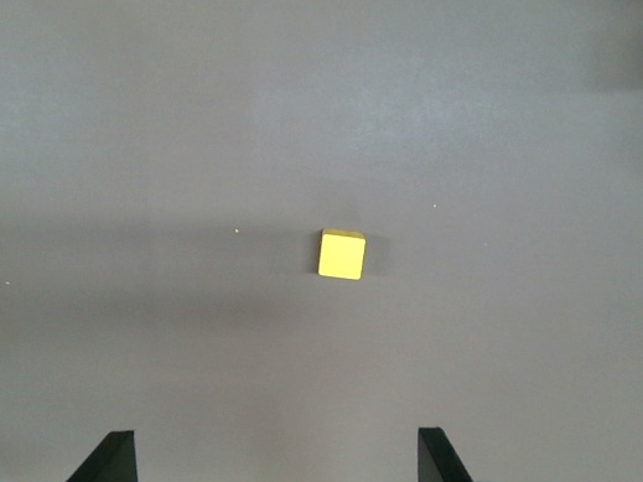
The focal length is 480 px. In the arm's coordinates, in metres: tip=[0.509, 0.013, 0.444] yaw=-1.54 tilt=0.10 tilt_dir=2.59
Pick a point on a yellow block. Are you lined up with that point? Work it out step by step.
Yellow block: pixel (343, 248)
Where the gripper would land: (317, 239)
Error right in the image: about 0.032 m
Error up in the image: about -0.005 m
Image right, in the arm's axes = (cos(yaw), sin(yaw)) = (cos(-1.54), sin(-1.54)) = (0.031, -1.000)
Image up, in the arm's axes = (-sin(yaw), cos(yaw)) = (1.000, 0.031)
Move = error right * image right + error up * image up = 0.032 * (0.031, -1.000) + (-0.005) * (1.000, 0.031) = (-0.004, -0.032) m
New position = tip + move = (0.509, 0.013) + (-0.004, -0.032) = (0.505, -0.019) m
Distance to move = sqrt((-0.004)^2 + (-0.032)^2) = 0.032 m
Lined up (within 0.02 m)? 0.032 >= 0.02, so no
